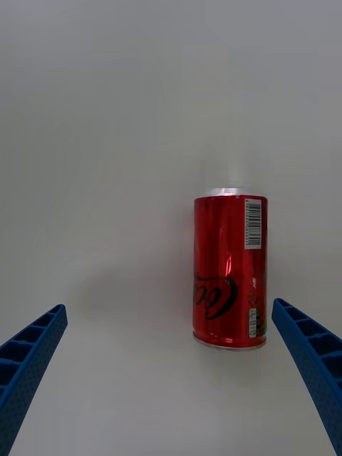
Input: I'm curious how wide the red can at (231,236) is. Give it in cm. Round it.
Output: 5
